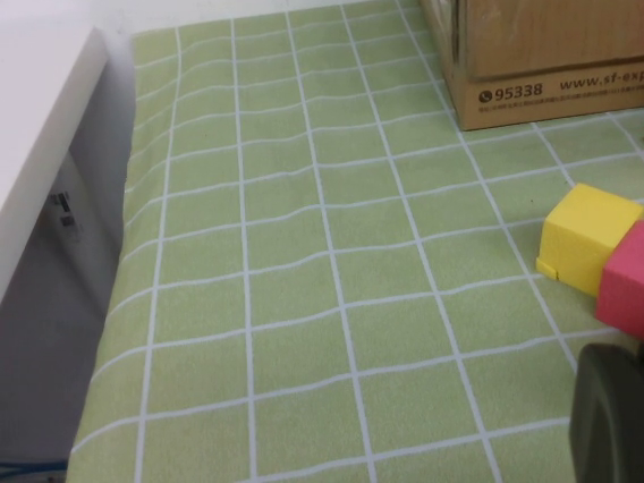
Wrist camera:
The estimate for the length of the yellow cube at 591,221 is 0.05 meters.
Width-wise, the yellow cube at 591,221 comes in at 0.03 meters.
